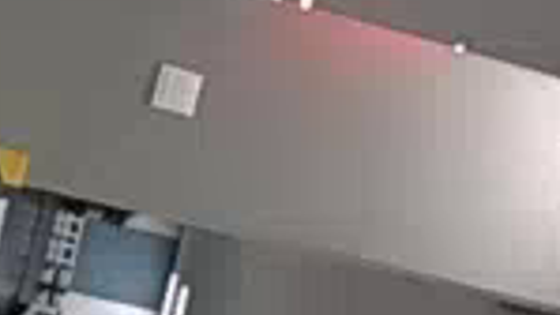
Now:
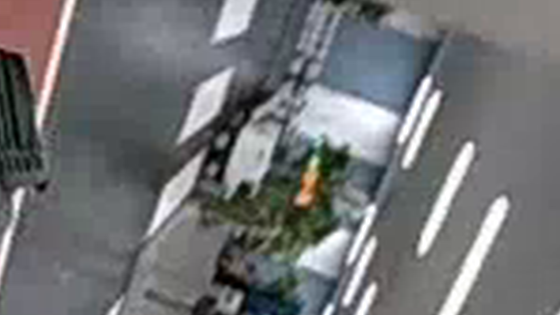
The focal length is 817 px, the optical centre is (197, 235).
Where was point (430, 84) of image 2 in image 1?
[177, 278]
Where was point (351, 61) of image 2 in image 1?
[101, 265]
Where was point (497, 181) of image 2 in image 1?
out of view
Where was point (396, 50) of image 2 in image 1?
[142, 250]
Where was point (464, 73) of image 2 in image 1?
[202, 262]
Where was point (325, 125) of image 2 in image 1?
out of view
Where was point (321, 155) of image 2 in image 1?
out of view
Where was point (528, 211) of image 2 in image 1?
out of view
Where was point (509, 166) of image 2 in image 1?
out of view
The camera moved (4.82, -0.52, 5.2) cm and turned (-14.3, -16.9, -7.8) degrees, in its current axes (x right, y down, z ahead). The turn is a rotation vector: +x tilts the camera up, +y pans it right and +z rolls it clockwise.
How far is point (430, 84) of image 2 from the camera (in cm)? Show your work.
In image 1: (177, 278)
Lens distortion: small
Without the rotation = (177, 278) rotated by (14.3, 16.9, 7.8) degrees = (435, 83)
Shift in x = 435 − 430 = 5 px, too small to triangulate
Depth by eye ≈ 716.2 cm
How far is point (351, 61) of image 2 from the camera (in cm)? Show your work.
In image 1: (101, 265)
Lens distortion: small
Without the rotation = (101, 265) rotated by (14.3, 16.9, 7.8) degrees = (356, 60)
Shift in x = 356 − 351 = 5 px, too small to triangulate
Depth by eye ≈ 743.4 cm
